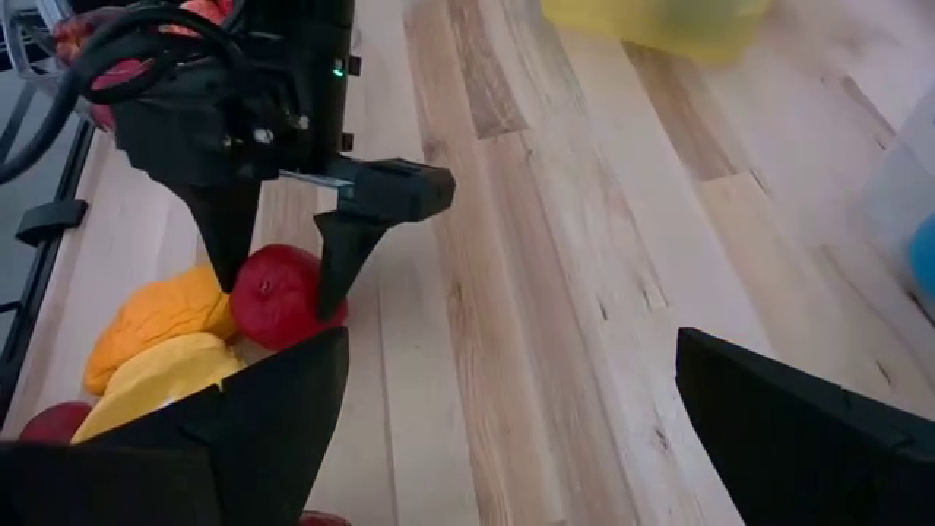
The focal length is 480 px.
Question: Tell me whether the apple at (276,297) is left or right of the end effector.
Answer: Left.

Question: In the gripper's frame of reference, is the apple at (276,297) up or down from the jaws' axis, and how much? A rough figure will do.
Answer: Down by 6 centimeters.

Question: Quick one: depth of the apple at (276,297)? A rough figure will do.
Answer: Roughly 27 centimeters.

